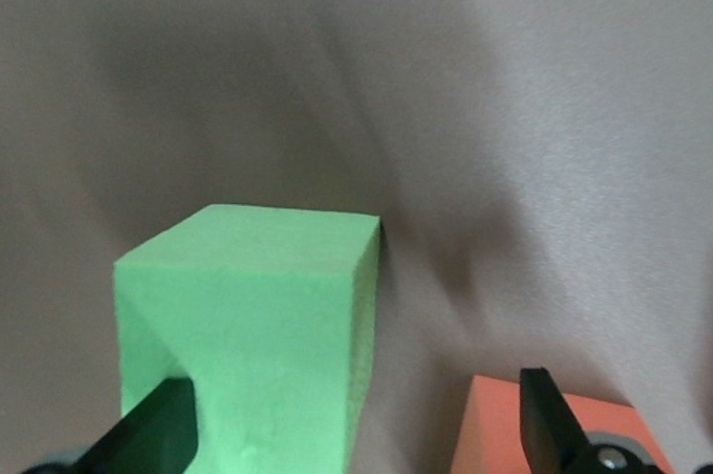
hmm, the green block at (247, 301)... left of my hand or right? left
